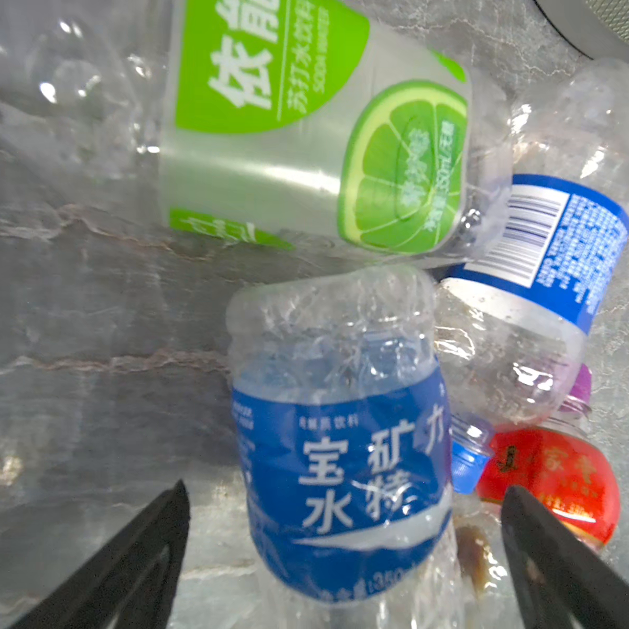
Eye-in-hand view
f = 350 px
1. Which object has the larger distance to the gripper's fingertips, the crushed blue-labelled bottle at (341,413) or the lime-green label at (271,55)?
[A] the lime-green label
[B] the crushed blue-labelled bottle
A
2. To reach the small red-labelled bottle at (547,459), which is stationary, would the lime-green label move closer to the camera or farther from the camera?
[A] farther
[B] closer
A
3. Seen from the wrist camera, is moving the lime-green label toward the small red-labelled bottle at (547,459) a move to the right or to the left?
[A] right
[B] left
A
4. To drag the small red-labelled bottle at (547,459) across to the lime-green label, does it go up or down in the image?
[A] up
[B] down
A
